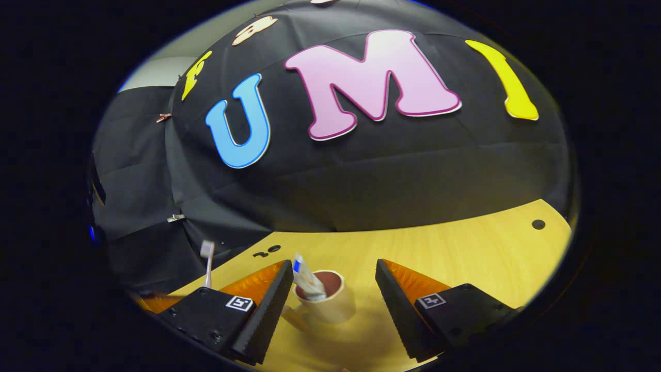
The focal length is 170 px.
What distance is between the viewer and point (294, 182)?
48.5 centimetres

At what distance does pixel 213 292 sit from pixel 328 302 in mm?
177

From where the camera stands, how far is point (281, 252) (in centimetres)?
52.6

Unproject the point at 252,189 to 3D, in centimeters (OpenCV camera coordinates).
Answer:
(-29.2, -0.4, 56.6)

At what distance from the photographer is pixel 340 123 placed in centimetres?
34.7

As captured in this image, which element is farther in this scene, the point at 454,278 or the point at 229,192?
the point at 229,192

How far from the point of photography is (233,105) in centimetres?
40.7

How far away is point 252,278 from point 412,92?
0.423 meters

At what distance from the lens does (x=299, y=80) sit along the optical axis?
1.066ft

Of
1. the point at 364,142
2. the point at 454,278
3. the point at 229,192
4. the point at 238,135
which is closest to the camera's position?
the point at 454,278

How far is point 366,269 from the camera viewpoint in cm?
34.6

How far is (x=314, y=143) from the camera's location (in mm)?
396

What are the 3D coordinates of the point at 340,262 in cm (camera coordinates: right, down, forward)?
(2.3, 21.9, 40.2)

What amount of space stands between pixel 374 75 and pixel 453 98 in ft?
0.615

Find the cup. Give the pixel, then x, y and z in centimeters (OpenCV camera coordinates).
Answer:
(330, 302), at (-0.1, 18.1, 18.5)

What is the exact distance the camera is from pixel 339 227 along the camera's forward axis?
1.765 feet

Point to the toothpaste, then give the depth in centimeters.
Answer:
(308, 281), 18.8 centimeters

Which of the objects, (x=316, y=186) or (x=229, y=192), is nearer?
(x=316, y=186)

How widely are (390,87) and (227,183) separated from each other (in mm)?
679
